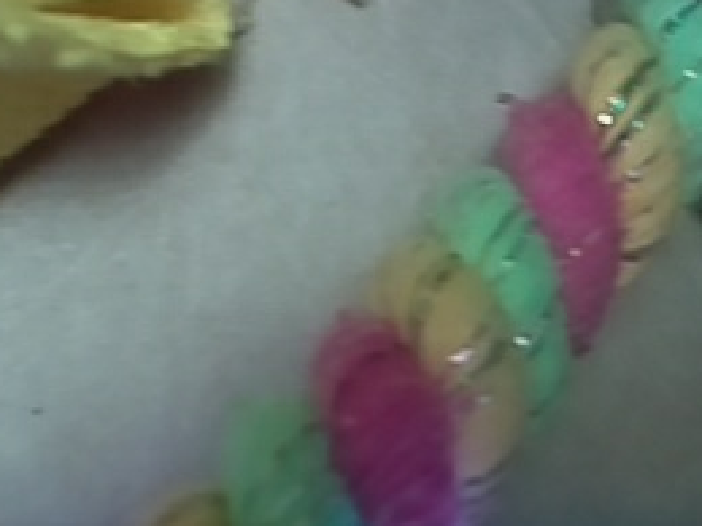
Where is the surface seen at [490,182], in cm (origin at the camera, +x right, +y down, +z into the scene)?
(1.2, -0.7, 7.8)

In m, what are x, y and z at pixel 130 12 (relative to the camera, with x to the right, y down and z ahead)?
(-0.018, -0.021, 0.073)

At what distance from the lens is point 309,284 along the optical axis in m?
0.087

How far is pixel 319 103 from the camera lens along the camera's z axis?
3.51 inches

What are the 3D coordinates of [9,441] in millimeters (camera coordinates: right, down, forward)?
(-31, 17, 79)

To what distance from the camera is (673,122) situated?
0.081 m

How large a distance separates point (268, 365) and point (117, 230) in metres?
0.019

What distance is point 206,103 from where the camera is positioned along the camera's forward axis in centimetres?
8.6

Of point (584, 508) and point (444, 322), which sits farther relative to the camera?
point (584, 508)

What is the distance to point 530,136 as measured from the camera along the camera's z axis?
0.079 meters

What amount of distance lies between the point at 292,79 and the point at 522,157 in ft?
0.079

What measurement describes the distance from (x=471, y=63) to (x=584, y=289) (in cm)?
2.9

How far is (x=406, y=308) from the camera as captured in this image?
0.070 metres

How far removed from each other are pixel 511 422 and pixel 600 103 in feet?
0.094

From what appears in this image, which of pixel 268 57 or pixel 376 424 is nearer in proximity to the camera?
pixel 376 424

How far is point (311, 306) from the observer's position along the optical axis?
0.087 meters

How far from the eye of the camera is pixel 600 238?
0.251 feet

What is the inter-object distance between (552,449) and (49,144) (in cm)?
5.8

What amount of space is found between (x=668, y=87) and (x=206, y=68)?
0.135ft

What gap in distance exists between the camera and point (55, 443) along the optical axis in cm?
8.0
